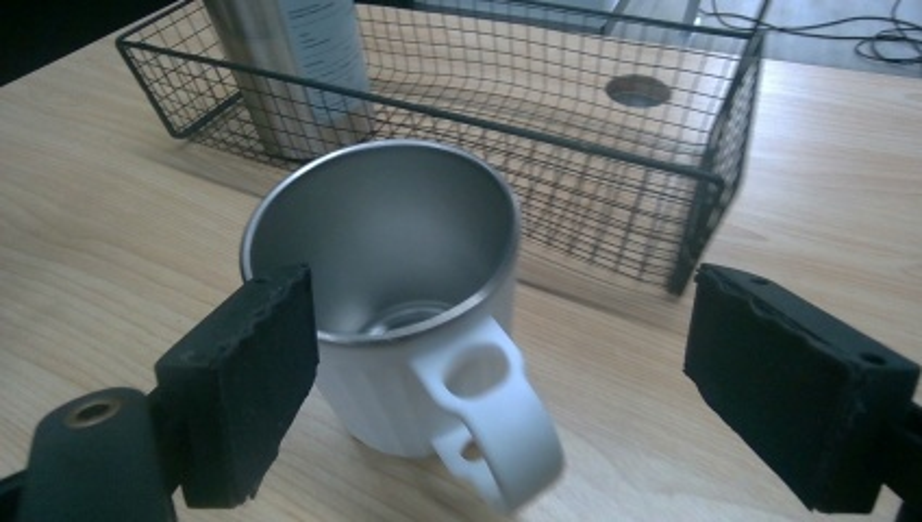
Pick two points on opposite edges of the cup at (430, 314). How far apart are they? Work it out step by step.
Real size ≈ 13.0 cm
Edges: (326, 156), (545, 486)
Size in pixels = √((545 − 326)² + (486 − 156)²) = 396 px
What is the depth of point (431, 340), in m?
0.12
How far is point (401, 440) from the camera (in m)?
0.17
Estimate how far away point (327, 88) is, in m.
0.24
